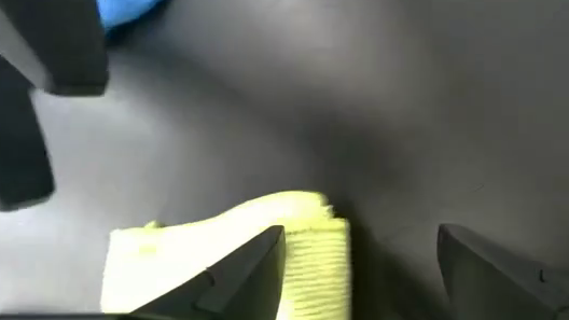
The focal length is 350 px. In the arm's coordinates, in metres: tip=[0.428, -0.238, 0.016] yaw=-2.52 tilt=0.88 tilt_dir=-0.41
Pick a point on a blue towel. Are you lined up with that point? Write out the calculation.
Blue towel: pixel (126, 1)
Spot straight below the gripper: (380, 249)
Error right in the picture ≈ -0.199 m
Error up in the picture ≈ 0.214 m
Picture right, in the arm's axes = (cos(yaw), sin(yaw)) = (cos(-2.52), sin(-2.52)) = (-0.813, -0.582)
Picture up, in the arm's axes = (-sin(yaw), cos(yaw)) = (0.582, -0.813)
Move = error right · picture right + error up · picture up = -0.199 · (-0.813, -0.582) + 0.214 · (0.582, -0.813) = (0.286, -0.058) m
Goal = tip + move = (0.428, -0.238) + (0.286, -0.058) = (0.714, -0.296) m
Length of the move = √(0.286² + (-0.058)²) = 0.292 m
Lined up (within 0.02 m)? 0.292 ≥ 0.02, so no
